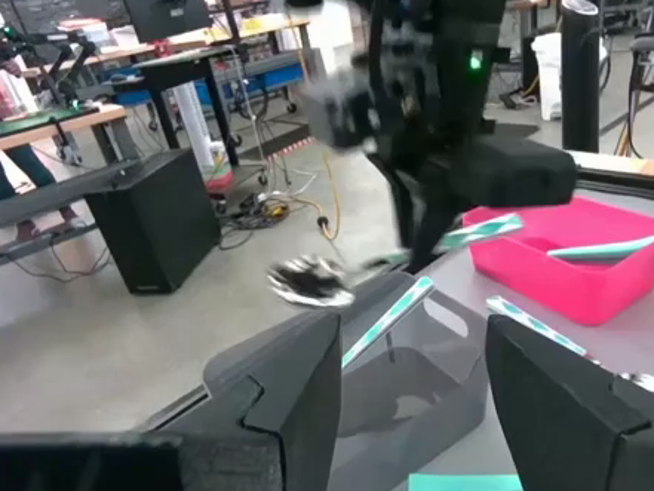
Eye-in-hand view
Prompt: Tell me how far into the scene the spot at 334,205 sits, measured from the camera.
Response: Estimated at 3.072 metres.

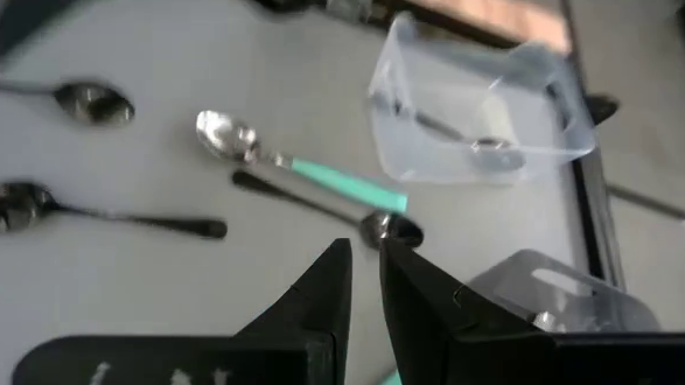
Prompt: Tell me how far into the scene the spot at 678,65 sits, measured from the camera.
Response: Estimated at 2.465 metres.

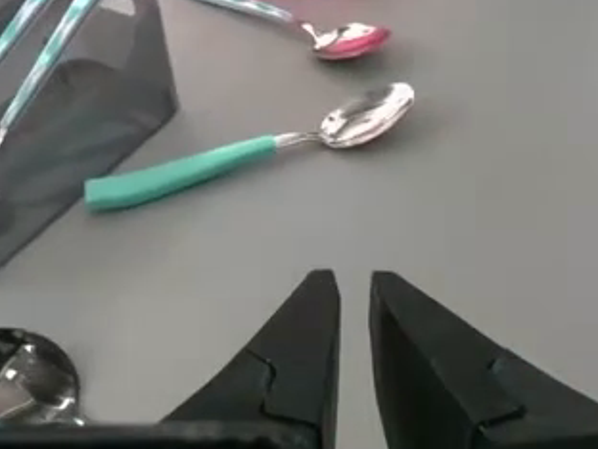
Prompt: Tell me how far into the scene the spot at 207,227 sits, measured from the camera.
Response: Estimated at 0.334 metres.

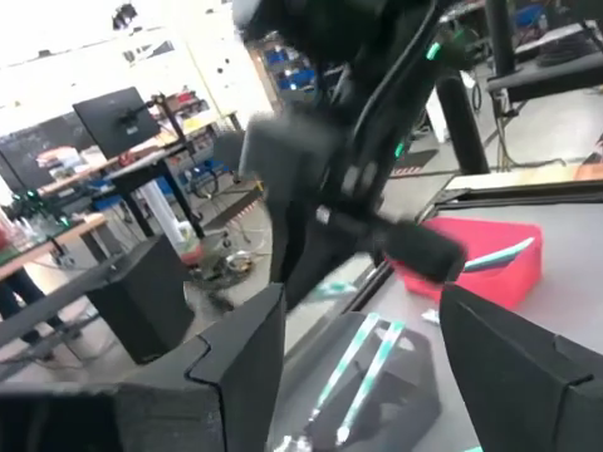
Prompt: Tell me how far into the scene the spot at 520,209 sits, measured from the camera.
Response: Estimated at 0.682 metres.

